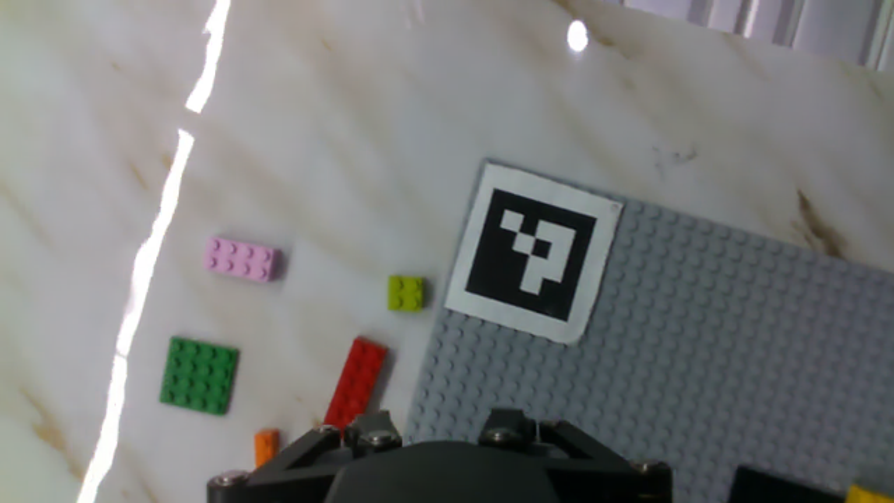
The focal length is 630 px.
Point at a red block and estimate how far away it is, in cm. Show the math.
Pixel: (368, 354)
Endpoints: (339, 378), (372, 391)
Span in pixels = √((372 - 339)² + (391 - 378)²) = 35 px
True span ≈ 1.6 cm
Distance from the camera = focal length × true span / span in pixels = 630 × 1.6 / 35 = 28.8 cm
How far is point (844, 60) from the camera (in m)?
0.290
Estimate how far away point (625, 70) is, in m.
0.295
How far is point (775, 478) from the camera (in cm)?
28.7
